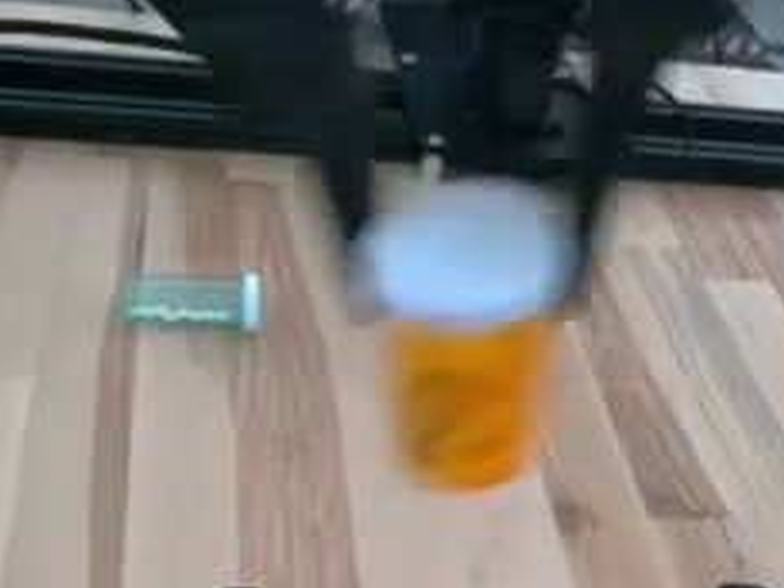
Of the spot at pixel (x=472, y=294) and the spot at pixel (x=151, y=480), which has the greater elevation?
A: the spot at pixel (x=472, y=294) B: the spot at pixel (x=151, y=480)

A

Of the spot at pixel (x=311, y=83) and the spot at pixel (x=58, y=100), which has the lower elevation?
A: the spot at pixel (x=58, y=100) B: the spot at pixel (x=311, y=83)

A

